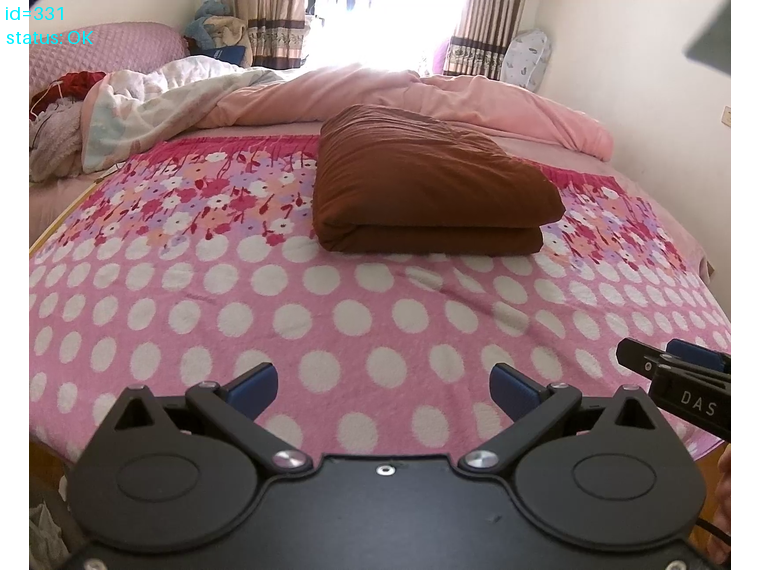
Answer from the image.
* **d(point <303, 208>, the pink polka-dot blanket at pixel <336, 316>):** 19.5 cm.
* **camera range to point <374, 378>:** 25.4 cm.
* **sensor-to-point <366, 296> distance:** 31.8 cm.
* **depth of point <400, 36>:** 240.7 cm.
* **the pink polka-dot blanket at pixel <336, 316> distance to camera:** 29.6 cm.
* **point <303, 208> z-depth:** 42.3 cm.
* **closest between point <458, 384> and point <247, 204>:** Point <458, 384>.
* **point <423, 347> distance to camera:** 28.2 cm.
